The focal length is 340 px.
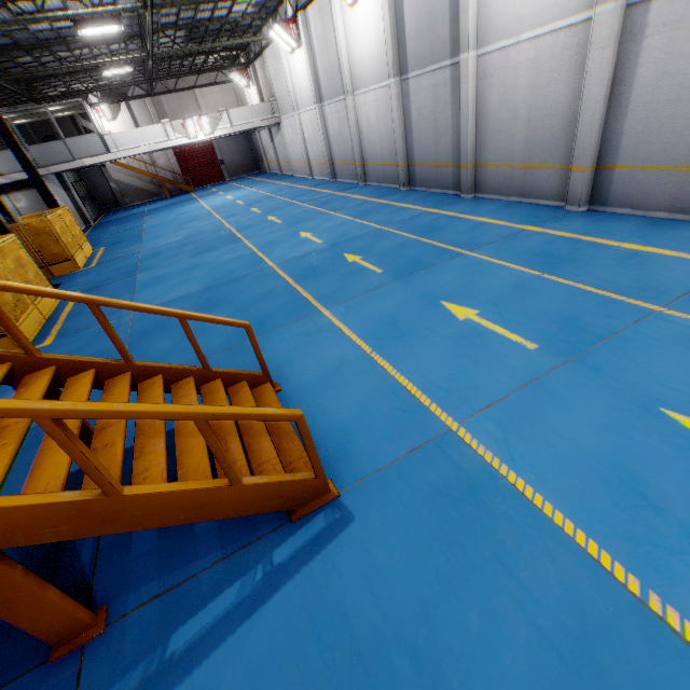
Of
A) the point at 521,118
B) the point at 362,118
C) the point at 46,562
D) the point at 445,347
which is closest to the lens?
the point at 46,562

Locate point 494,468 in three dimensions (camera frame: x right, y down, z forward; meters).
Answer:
(1.55, 1.28, 3.58)

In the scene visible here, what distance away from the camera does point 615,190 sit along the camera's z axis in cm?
848

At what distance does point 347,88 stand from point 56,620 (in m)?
20.0

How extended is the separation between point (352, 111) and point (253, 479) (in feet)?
61.6

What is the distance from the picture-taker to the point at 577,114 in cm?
857

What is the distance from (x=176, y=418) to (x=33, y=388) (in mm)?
2197

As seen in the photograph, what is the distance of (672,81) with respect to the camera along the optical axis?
6875 millimetres

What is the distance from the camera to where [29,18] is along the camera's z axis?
478 inches

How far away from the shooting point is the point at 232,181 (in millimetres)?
34594

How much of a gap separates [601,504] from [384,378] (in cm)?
279

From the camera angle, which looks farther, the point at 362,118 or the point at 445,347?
the point at 362,118

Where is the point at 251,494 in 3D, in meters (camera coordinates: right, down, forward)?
(-0.86, 1.37, 3.17)

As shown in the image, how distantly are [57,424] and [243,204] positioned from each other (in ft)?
70.9

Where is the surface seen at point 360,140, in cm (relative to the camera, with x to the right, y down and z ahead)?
(80, -1045, 1764)

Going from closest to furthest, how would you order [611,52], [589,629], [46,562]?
[589,629] → [46,562] → [611,52]

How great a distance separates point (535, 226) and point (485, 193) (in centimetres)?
378

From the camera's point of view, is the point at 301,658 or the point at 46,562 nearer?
the point at 301,658

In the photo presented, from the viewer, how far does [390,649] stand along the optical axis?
254cm

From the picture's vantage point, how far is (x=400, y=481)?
366cm

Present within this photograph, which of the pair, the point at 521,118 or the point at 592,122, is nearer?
the point at 592,122

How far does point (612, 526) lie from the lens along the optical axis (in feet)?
9.61

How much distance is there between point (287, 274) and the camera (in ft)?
31.2
